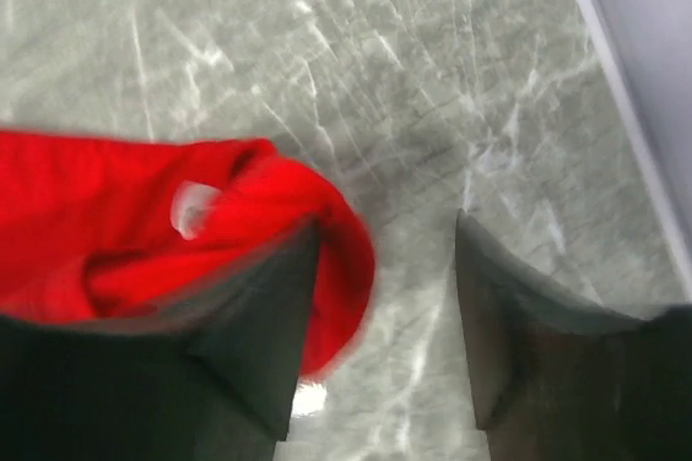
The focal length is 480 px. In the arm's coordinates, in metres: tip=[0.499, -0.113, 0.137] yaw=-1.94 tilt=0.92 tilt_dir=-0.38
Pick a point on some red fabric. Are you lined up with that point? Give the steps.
Red fabric: pixel (91, 244)
Going straight down, the gripper lands at: (394, 208)
Offset right in the picture: about -0.157 m
Offset up in the picture: about -0.017 m
Picture right, in the arm's axes = (cos(yaw), sin(yaw)) = (cos(-1.94), sin(-1.94)) = (-0.361, -0.933)
Picture up, in the arm's axes = (-sin(yaw), cos(yaw)) = (0.933, -0.361)
Move = offset right * picture right + offset up * picture up = -0.157 * (-0.361, -0.933) + (-0.017) * (0.933, -0.361) = (0.041, 0.153) m
Goal = tip + move = (0.499, -0.113) + (0.041, 0.153) = (0.540, 0.040) m
Distance to move = sqrt(0.041^2 + 0.153^2) = 0.158 m
Lined up (within 0.02 m)? 0.158 >= 0.02, so no
